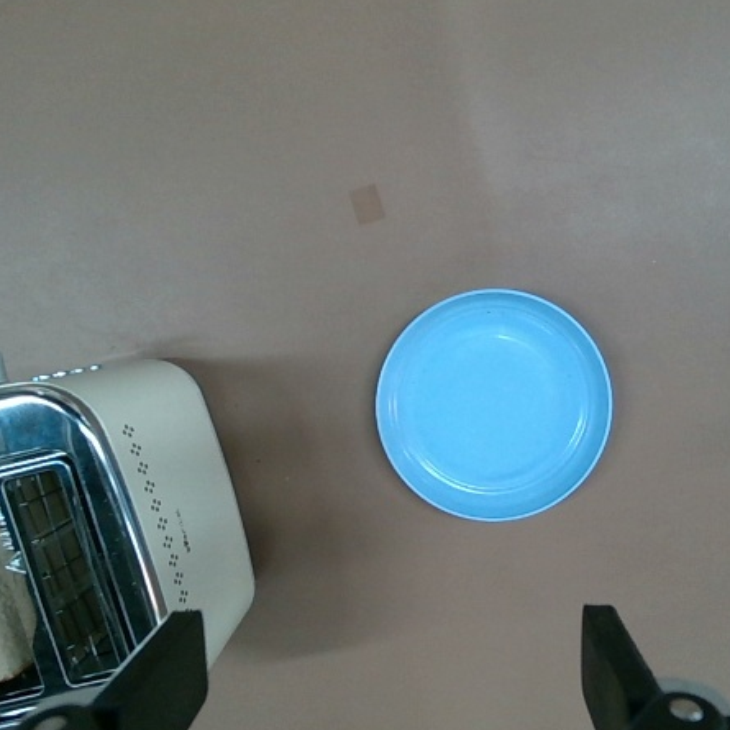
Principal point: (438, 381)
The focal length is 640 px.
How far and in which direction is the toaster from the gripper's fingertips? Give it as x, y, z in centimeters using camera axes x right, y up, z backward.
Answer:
(-19.6, 1.1, -21.7)
